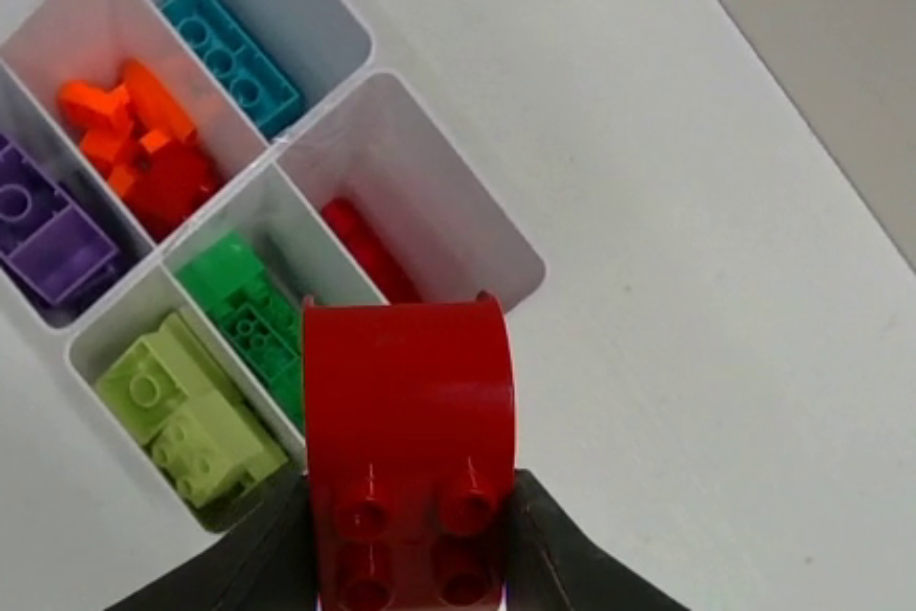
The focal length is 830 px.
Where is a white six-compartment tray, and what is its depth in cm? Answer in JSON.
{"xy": [367, 145], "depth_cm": 32.6}
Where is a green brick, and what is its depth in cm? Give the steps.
Position in the image: (214, 448)
Edge pixels: (180, 411), (247, 491)
Size in the image = sqrt((247 - 180)^2 + (491 - 411)^2) = 104 px
Real size ≈ 4.2 cm
Distance = focal length * real size / size in the image = 830 * 4.2 / 104 = 33.5 cm
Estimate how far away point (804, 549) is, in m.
0.437
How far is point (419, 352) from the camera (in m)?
0.130
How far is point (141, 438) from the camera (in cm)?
32.4
